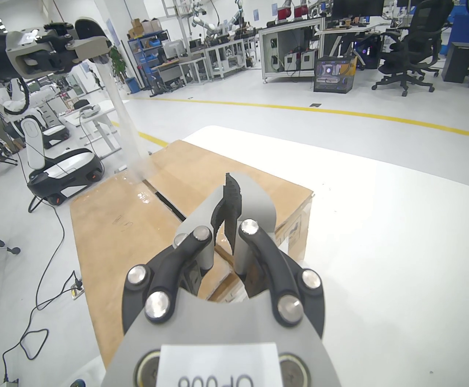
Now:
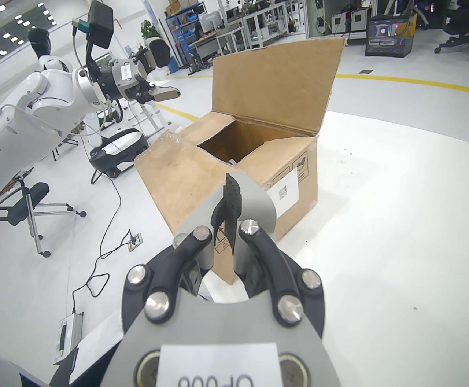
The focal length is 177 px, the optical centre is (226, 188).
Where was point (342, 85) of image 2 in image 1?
[296, 116]
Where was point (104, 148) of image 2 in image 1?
[46, 171]
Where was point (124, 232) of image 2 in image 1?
[66, 275]
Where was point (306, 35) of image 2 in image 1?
[262, 71]
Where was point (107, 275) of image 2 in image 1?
[46, 330]
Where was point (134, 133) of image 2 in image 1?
[85, 153]
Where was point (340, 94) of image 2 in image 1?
[296, 123]
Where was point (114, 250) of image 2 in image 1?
[54, 298]
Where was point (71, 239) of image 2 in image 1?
[0, 284]
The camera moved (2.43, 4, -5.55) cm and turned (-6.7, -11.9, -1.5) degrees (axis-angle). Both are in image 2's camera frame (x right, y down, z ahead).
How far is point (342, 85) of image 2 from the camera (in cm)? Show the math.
Match in image 1: (296, 116)
Lens distortion: too large to triangulate
Depth by eye ≈ 183.0 cm
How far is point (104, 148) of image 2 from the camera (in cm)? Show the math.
Match in image 1: (46, 171)
Lens distortion: too large to triangulate
Depth by eye ≈ 200.8 cm
